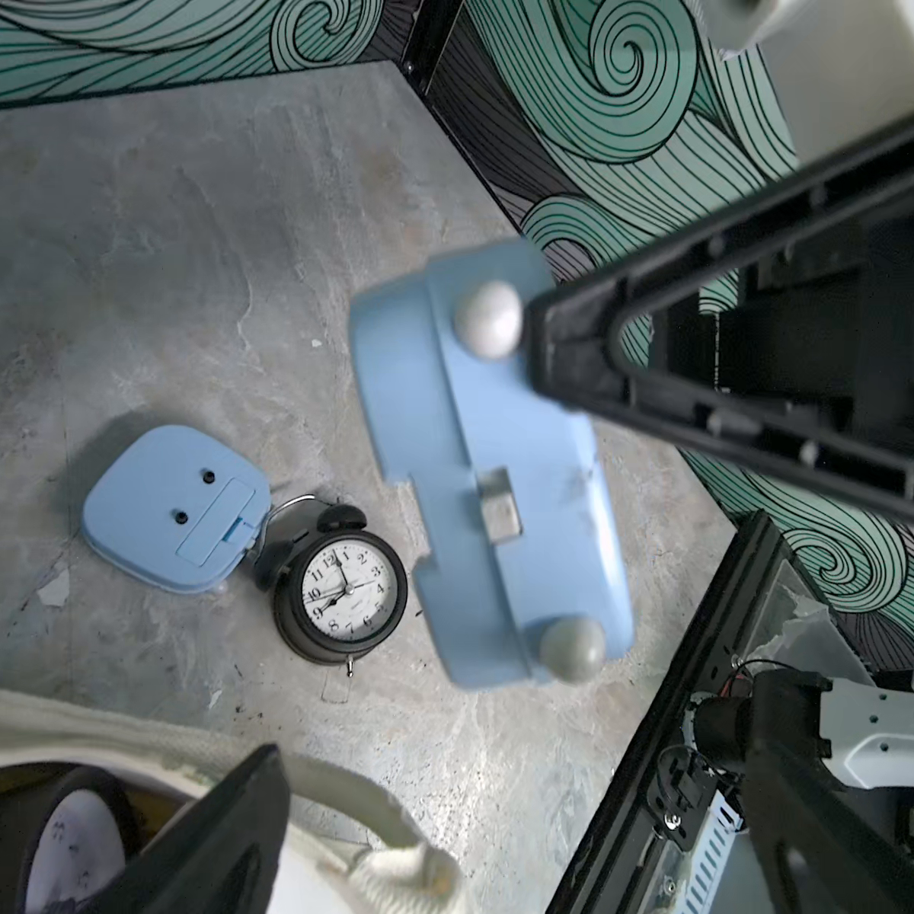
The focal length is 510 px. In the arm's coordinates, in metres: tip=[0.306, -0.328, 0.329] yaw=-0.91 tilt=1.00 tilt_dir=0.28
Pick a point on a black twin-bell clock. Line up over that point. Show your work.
Black twin-bell clock: at (342, 592)
Where the gripper would land: (283, 730)
Offset right in the image ≈ 0.022 m
Offset up in the image ≈ 0.084 m
Image right, in the arm's axes = (cos(yaw), sin(yaw)) = (cos(-0.91), sin(-0.91)) = (0.614, -0.790)
Image up, in the arm's axes = (-sin(yaw), cos(yaw)) = (0.790, 0.614)
Move = offset right * image right + offset up * image up = 0.022 * (0.614, -0.790) + 0.084 * (0.790, 0.614) = (0.080, 0.034) m
Goal = tip + move = (0.306, -0.328) + (0.080, 0.034) = (0.386, -0.294) m
Length of the move = sqrt(0.080^2 + 0.034^2) = 0.087 m
Lined up to begin with (within 0.02 m)? 0.087 >= 0.02, so no
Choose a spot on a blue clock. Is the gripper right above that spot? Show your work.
Blue clock: at (167, 508)
Where the gripper would land: (283, 730)
Offset right in the image ≈ -0.095 m
Offset up in the image ≈ 0.121 m
Image right, in the arm's axes = (cos(yaw), sin(yaw)) = (cos(-0.91), sin(-0.91)) = (0.614, -0.790)
Image up, in the arm's axes = (-sin(yaw), cos(yaw)) = (0.790, 0.614)
Move = offset right * image right + offset up * image up = -0.095 * (0.614, -0.790) + 0.121 * (0.790, 0.614) = (0.037, 0.149) m
Goal = tip + move = (0.306, -0.328) + (0.037, 0.149) = (0.343, -0.179) m
Length of the move = sqrt(0.037^2 + 0.149^2) = 0.154 m
Lined up (within 0.02 m)? 0.154 >= 0.02, so no
